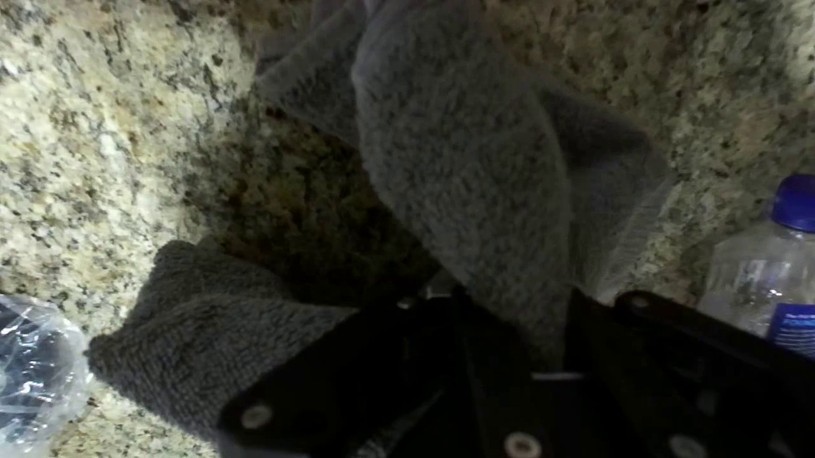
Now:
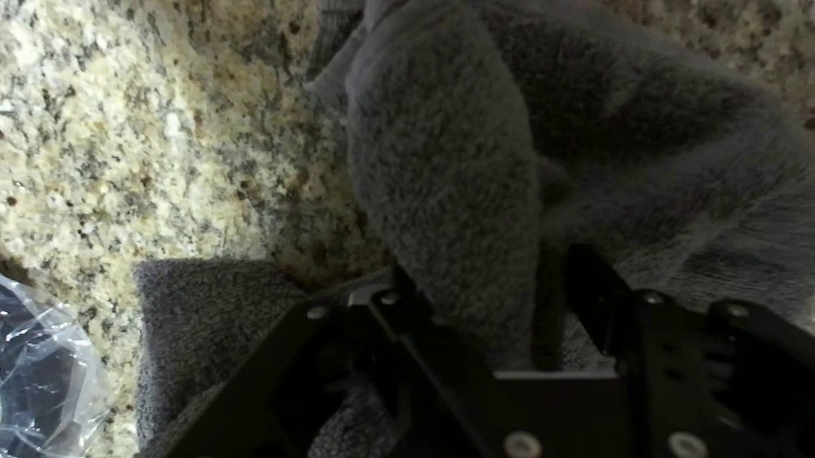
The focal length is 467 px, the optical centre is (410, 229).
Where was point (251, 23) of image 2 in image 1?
[172, 55]
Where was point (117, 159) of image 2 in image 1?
[56, 174]
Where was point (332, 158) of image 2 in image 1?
[266, 171]
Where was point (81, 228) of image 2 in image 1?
[35, 232]
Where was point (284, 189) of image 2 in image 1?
[226, 197]
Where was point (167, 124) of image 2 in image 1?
[102, 145]
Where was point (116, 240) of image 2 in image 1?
[73, 241]
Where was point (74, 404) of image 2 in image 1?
[68, 363]
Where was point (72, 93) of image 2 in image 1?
out of view
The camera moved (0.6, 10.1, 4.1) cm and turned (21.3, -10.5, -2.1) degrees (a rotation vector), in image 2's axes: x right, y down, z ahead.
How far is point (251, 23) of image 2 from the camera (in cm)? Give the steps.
In image 1: (172, 55)
Lens distortion: small
Without the rotation = (172, 55) rotated by (-21.3, 10.5, 2.1) degrees = (286, 236)
Parallax in y = 236 - 23 = 213 px
Pixels from centre = 236 - 229 = 7 px
Depth = (focal length · move down - pixels from centre · move ahead) / parallax = (467 · 10.1 - 7 · 4.1) / 213 = (4716.7 - 28.7) / 213 = 4688 / 213 = 22.0 cm
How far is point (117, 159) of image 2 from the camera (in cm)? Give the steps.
In image 1: (56, 174)
Lens distortion: small
Without the rotation = (56, 174) rotated by (-21.3, 10.5, 2.1) degrees = (169, 337)
Parallax in y = 337 - 159 = 178 px
Pixels from centre = 337 - 229 = 108 px
Depth = (focal length · move down - pixels from centre · move ahead) / parallax = (467 · 10.1 - 108 · 4.1) / 178 = (4716.7 - 442.8) / 178 = 4273.9 / 178 = 24.0 cm
